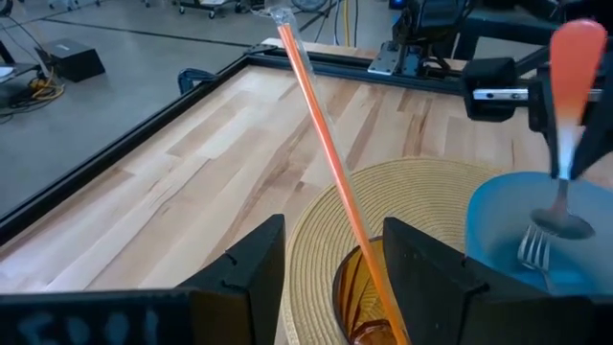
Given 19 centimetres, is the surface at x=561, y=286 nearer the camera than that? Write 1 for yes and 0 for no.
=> 0
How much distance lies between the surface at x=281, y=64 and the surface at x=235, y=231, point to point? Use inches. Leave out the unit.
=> 21.3
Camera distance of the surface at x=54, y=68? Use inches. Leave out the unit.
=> 130.5
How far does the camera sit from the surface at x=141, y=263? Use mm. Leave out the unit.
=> 359
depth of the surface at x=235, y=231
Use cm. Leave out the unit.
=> 39.8
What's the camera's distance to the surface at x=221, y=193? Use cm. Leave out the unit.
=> 44.9
